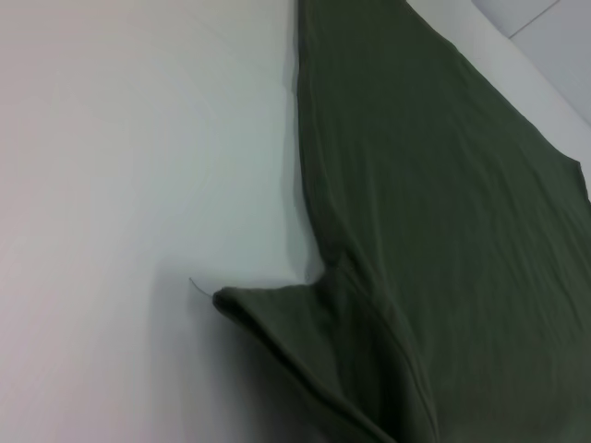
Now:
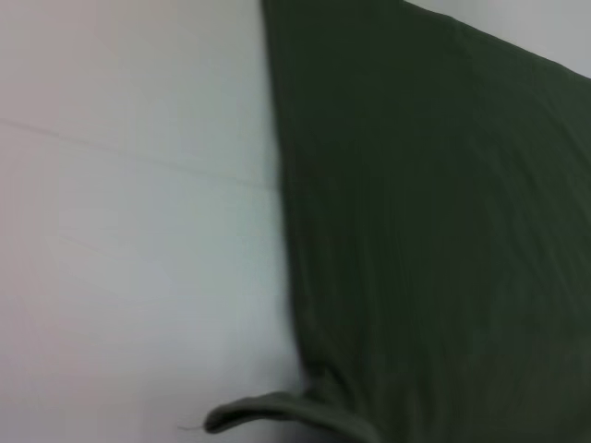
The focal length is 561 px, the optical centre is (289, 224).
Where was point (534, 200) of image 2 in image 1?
[513, 216]
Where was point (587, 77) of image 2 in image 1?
[556, 148]
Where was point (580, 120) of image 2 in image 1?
[550, 175]
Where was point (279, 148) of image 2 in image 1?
[299, 60]
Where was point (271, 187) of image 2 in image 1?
[288, 87]
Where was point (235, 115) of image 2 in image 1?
[263, 14]
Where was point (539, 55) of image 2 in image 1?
[520, 113]
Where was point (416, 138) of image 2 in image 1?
[419, 118]
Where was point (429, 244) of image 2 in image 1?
[425, 205]
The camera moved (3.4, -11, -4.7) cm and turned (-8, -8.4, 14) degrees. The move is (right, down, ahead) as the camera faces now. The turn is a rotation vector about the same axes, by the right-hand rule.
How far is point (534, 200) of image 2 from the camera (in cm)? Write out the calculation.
Same point in image 1: (513, 216)
Lens distortion: small
With the camera's turn undone = (513, 216) rotated by (8, 8.4, -14) degrees = (600, 64)
Disparity in y = 64 − 200 = -136 px
Pixels from centre = 64 − 224 = -160 px
Depth = (focal length × move down − pixels from centre × move ahead) / disparity = (561 × (-11) − (-160) × (-4.7)) / (-136) = (-6171 − 752) / (-136) = -6923 / (-136) = 50.9 cm
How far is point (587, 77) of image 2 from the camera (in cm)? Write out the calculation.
Same point in image 1: (556, 148)
Lens distortion: small
With the camera's turn undone = (556, 148) rotated by (8, 8.4, -14) degrees = (637, -26)
Disparity in y = -26 − 77 = -103 px
Pixels from centre = -26 − 224 = -250 px
Depth = (focal length × move down − pixels from centre × move ahead) / disparity = (561 × (-11) − (-250) × (-4.7)) / (-103) = (-6171 − 1175) / (-103) = -7346 / (-103) = 71.3 cm
